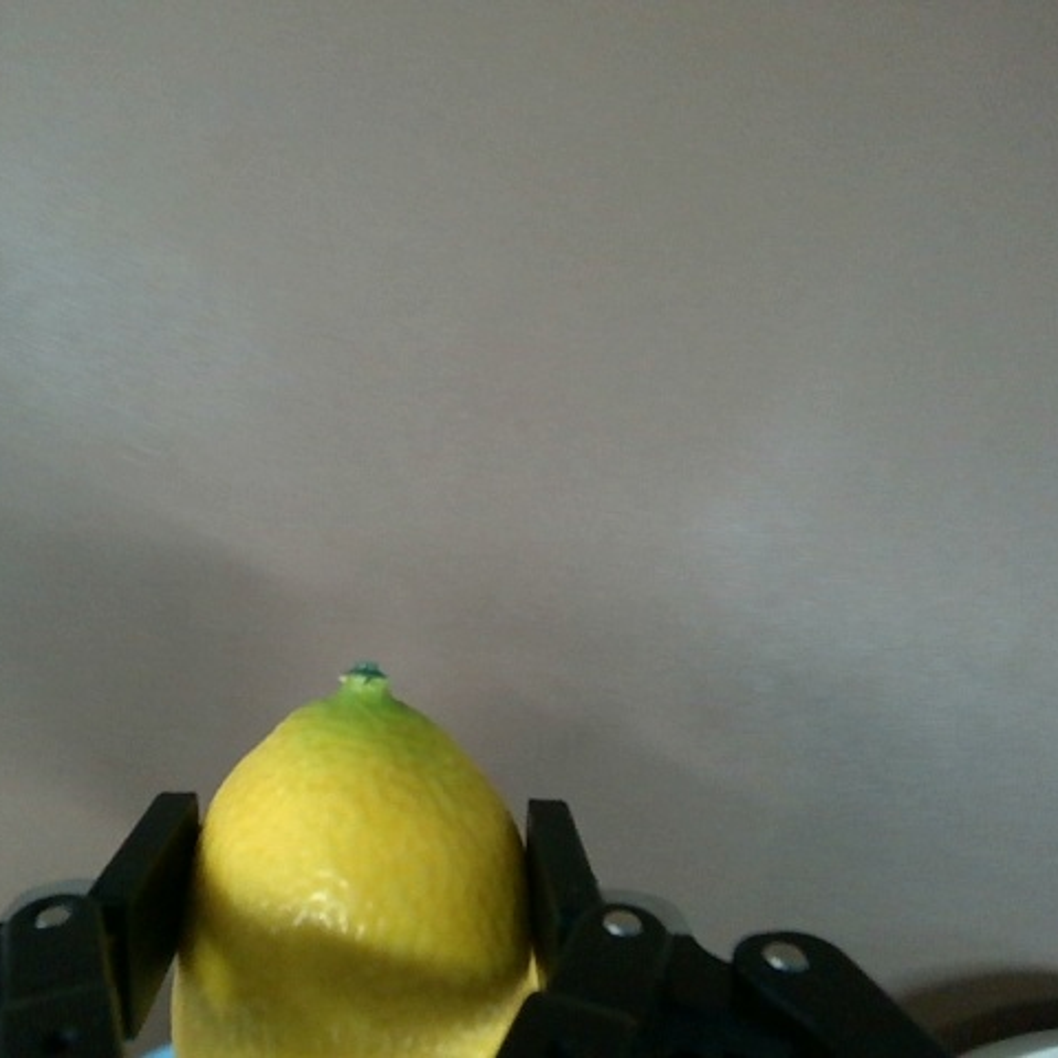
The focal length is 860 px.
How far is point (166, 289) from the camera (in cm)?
25.1
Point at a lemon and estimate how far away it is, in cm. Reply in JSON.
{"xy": [360, 931], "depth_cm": 12.2}
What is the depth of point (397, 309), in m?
0.252
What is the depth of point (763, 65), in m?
0.248
